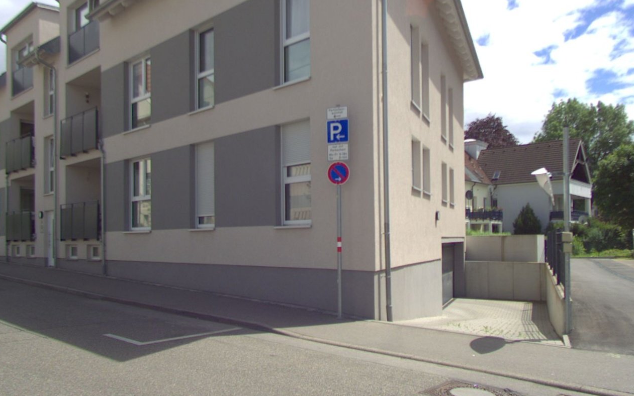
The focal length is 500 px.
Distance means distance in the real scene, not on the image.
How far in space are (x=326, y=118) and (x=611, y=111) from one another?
67411 millimetres

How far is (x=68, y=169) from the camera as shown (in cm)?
1798

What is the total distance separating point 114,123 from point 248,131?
20.7ft

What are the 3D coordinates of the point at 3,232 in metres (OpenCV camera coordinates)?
(-13.96, 1.52, 22.08)

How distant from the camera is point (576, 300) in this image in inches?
294

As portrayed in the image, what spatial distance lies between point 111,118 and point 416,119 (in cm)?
938

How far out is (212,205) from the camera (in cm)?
1239

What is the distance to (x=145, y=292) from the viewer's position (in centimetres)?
1226

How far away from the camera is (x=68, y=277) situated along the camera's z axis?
1594 centimetres

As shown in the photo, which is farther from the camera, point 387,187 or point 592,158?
point 592,158

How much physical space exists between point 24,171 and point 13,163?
988 mm

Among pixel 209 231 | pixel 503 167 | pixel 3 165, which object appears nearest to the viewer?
pixel 209 231

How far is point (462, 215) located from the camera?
65.7 ft

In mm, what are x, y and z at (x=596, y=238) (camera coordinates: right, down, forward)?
(22175, 3125, 40018)

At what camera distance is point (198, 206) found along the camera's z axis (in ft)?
41.9

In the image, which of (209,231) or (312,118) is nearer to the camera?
(312,118)

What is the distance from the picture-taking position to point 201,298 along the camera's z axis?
11.3m

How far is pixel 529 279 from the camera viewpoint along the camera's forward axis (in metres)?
19.0

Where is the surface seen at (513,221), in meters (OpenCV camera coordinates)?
(20.41, 2.37, 52.25)

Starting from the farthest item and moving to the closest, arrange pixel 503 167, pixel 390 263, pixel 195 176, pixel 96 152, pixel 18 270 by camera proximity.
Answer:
pixel 503 167 > pixel 18 270 > pixel 96 152 > pixel 195 176 > pixel 390 263

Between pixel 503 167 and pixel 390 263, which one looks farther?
pixel 503 167

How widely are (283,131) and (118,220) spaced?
280 inches

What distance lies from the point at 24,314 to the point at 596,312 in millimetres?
10499
